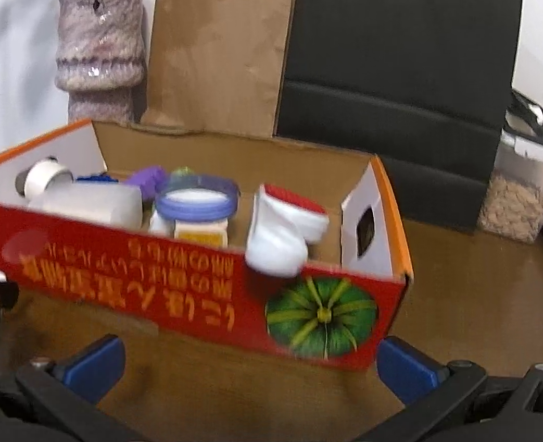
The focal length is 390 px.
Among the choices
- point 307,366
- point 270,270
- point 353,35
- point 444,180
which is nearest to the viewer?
point 270,270

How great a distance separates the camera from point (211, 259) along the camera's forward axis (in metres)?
0.190

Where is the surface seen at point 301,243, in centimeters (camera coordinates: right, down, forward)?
(1.3, 1.0, 16.5)

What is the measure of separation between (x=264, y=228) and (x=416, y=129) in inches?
11.82

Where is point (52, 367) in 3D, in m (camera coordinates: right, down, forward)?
(-0.058, 0.038, 0.085)

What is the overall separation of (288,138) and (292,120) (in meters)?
0.022

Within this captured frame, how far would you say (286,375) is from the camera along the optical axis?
205 millimetres

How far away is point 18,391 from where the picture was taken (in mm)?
69

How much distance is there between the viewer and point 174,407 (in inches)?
6.88

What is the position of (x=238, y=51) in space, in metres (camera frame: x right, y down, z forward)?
(-0.038, -0.209, 0.445)

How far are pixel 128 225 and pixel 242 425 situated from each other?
0.570 feet

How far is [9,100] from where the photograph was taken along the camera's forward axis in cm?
63.7

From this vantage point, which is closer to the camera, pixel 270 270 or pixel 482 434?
pixel 482 434

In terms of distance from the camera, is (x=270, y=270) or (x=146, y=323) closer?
(x=270, y=270)

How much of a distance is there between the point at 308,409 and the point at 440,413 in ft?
0.441

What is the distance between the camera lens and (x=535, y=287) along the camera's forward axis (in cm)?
32.5

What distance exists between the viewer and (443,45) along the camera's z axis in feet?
1.154

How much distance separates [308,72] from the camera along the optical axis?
401 mm

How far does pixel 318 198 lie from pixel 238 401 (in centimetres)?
26.0

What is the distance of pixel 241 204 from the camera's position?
1.300ft

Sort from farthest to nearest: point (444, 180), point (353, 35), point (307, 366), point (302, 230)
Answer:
point (444, 180)
point (353, 35)
point (302, 230)
point (307, 366)

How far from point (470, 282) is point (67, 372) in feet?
1.090
